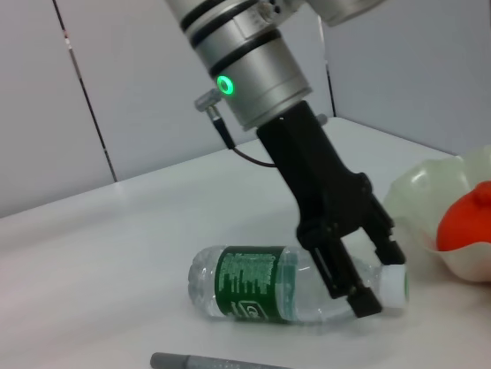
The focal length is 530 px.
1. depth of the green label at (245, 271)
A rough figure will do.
Depth: 42 centimetres.
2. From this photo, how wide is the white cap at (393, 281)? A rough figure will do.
My estimate is 2 centimetres.
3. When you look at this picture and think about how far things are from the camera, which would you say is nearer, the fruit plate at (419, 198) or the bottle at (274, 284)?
The bottle is closest.
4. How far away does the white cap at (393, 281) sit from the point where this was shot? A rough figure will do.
40 centimetres from the camera.
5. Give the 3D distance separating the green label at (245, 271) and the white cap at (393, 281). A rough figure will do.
They're about 11 centimetres apart.
